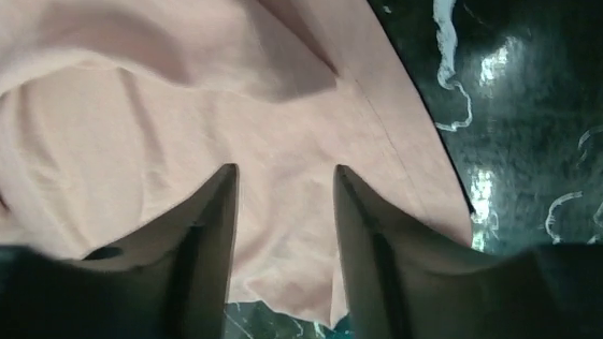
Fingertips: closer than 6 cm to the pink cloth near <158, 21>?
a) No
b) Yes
a
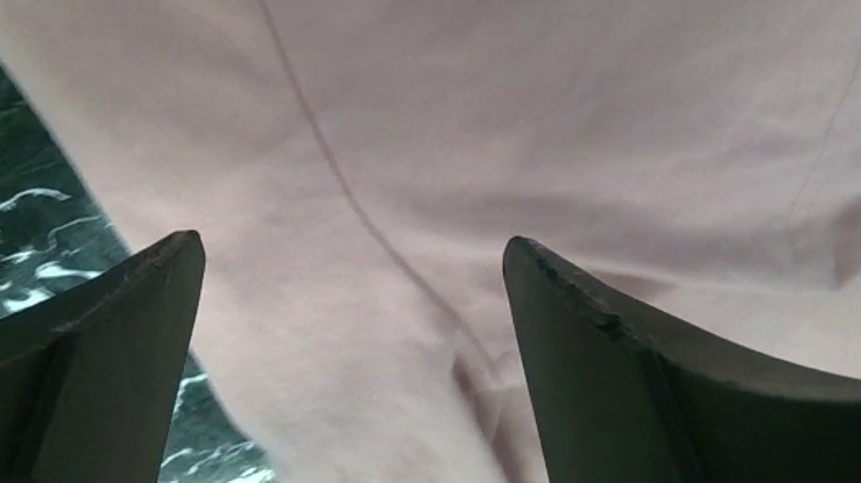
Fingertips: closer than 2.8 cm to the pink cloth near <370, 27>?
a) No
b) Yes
a
